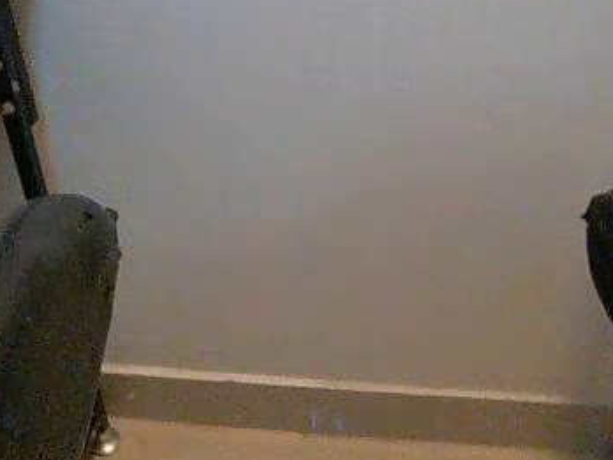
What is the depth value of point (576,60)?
Looks like 65cm.
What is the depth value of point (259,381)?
Looks like 94cm.
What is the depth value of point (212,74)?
Looks like 70cm.
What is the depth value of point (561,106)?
Looks like 68cm.
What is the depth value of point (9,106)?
Looks like 68cm.
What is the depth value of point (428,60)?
Looks like 66cm.
